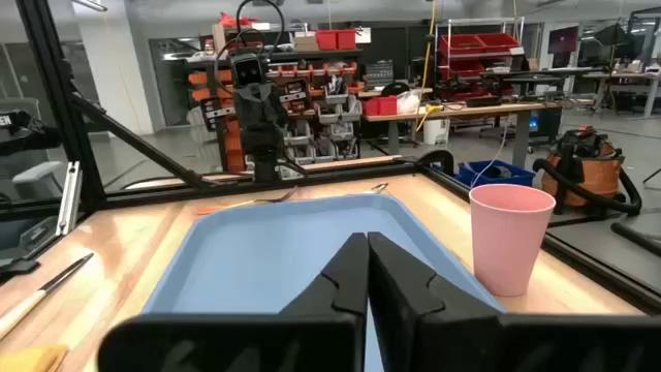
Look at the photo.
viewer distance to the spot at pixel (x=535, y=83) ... 304 cm
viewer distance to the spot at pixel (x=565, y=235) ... 214 cm
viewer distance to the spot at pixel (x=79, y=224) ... 62 cm
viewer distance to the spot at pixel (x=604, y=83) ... 425 cm
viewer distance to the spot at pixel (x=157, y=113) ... 446 cm
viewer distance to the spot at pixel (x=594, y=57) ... 428 cm
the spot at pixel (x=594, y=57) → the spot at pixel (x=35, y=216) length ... 565 cm
